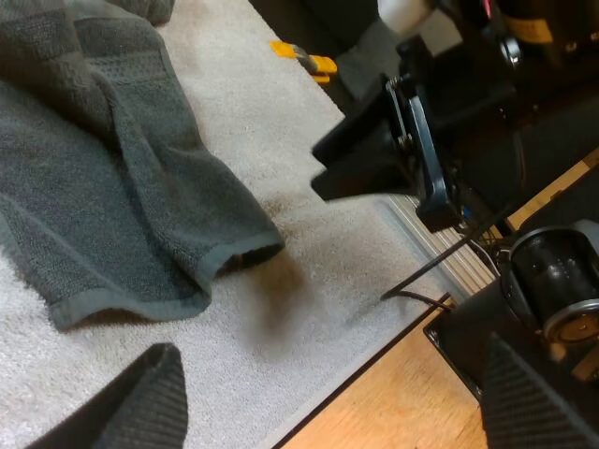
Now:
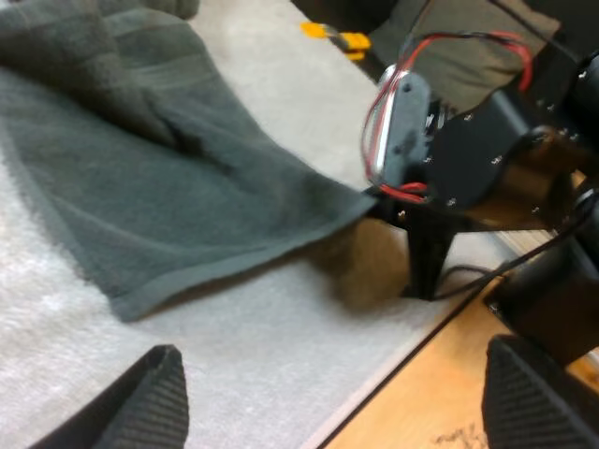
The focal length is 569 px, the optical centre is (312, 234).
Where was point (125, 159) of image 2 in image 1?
[80, 161]
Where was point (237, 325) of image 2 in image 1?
[179, 338]
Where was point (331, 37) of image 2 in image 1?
[300, 59]
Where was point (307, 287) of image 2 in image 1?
[254, 305]
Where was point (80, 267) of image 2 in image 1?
[20, 268]
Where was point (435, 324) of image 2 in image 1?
[377, 349]
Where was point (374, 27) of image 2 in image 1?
[342, 51]
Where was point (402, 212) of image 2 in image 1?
moved
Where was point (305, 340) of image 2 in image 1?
[247, 358]
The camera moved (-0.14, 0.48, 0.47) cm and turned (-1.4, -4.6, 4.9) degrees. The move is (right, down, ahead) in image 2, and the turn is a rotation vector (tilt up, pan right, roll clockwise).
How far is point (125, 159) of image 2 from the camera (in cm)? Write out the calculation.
Same point in image 1: (80, 161)
Lens distortion: small
Without the rotation = (80, 161) rotated by (1.4, 4.6, -4.9) degrees = (125, 167)
Shift in y = 167 − 159 = 8 px, too small to triangulate
Estimated depth ≈ 41.1 cm
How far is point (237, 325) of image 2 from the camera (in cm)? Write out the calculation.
Same point in image 1: (179, 338)
Lens distortion: small
Without the rotation = (179, 338) rotated by (1.4, 4.6, -4.9) degrees = (235, 331)
Shift in y = 331 − 325 = 6 px, too small to triangulate
Estimated depth ≈ 35.1 cm
